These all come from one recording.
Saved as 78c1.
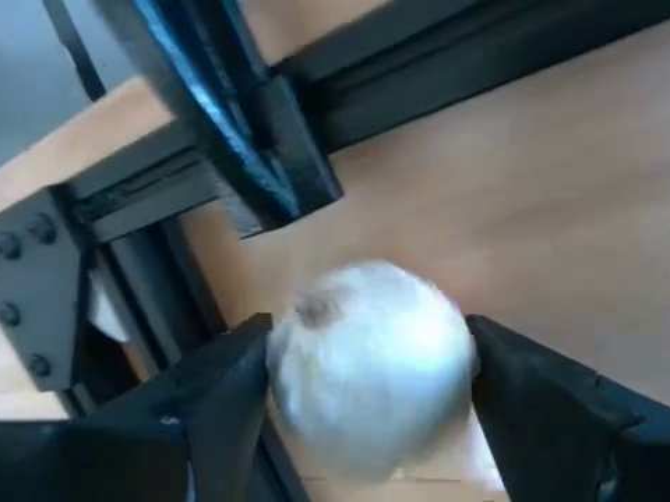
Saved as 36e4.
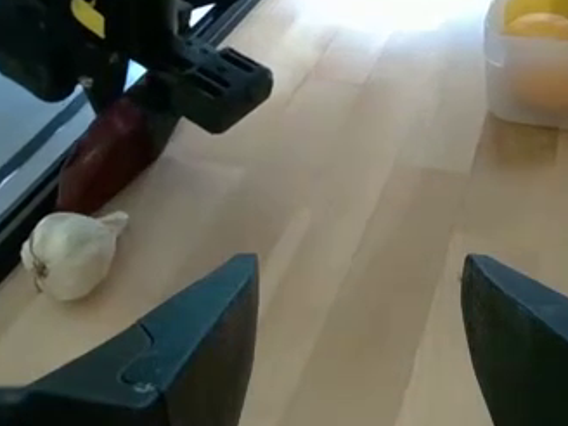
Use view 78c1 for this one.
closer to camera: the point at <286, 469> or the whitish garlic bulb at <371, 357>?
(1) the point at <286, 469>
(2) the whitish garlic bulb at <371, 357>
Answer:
2
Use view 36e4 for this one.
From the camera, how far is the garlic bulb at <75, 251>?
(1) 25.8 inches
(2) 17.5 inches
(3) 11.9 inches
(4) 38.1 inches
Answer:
3
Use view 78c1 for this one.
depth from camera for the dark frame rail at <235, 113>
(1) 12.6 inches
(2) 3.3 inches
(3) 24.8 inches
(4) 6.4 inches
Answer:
2
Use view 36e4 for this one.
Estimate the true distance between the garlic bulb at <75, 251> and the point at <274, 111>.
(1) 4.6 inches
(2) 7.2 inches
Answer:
2
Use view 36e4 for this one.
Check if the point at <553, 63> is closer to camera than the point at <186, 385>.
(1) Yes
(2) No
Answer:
2
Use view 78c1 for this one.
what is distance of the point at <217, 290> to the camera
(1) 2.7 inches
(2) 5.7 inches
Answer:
2
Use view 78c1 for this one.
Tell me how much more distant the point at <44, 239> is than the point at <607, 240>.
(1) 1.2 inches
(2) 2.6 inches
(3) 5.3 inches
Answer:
1
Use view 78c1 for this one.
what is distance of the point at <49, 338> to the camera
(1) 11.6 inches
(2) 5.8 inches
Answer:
2
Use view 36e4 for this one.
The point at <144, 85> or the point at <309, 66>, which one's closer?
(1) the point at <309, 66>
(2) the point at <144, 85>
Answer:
2
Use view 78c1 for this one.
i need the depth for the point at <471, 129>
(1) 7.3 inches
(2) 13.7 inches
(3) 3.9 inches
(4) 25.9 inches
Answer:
3
